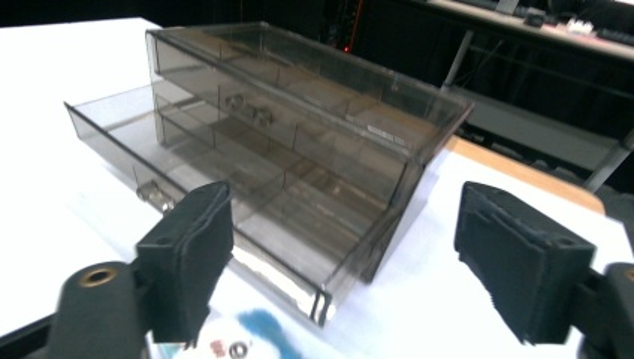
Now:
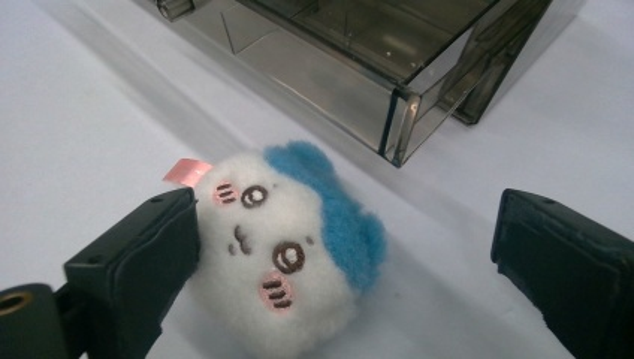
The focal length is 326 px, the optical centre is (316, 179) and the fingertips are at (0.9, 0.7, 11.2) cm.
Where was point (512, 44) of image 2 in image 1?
[383, 240]
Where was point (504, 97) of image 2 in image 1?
[388, 261]
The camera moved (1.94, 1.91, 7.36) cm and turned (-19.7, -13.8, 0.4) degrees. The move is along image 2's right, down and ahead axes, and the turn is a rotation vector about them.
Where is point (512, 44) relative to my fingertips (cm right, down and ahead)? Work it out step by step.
Match in image 1: (383, 240)
Lens distortion: small
Corrected for the turn = (383, 240) rotated by (19.7, 13.8, -0.4) degrees = (471, 126)
Parallax in y = 126 - 44 = 82 px
Pixels from centre = 126 - 179 = -53 px
Depth = (focal length · move down - pixels from centre · move ahead) / parallax = (326 · 1.91 - (-53) · 7.36) / 82 = (622.66 - (-390.08)) / 82 = 1012.74 / 82 = 12.4 cm
Right of the camera ≈ 7.6 cm
Down from the camera ≈ -5.2 cm
From the fingertips = (right, down, depth) - fingertips = (7.6, -5.2, 12.4) - (0.9, 0.7, 11.2) = (6.7, -5.9, 1.2) cm
Between the fingers? no
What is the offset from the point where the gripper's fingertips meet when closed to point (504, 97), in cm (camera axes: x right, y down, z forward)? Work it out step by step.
Match in image 1: (388, 261)
Lens distortion: small
Corrected for the turn = (388, 261) rotated by (19.7, 13.8, -0.4) degrees = (474, 148)
Parallax in y = 148 - 97 = 51 px
Pixels from centre = 148 - 179 = -31 px
Depth = (focal length · move down - pixels from centre · move ahead) / parallax = (326 · 1.91 - (-31) · 7.36) / 51 = (622.66 - (-228.16)) / 51 = 850.82 / 51 = 16.7 cm
Right of the camera = (x - centre x) · depth / focal length = (504 - 316) · 16.7 / 326 = 9.6 cm
Down from the camera = (y - centre y) · depth / focal length = (97 - 179) · 16.7 / 326 = -4.2 cm
From the fingertips = (right, down, depth) - fingertips = (9.6, -4.2, 16.7) - (0.9, 0.7, 11.2) = (8.7, -4.9, 5.5) cm
Between the fingers? no
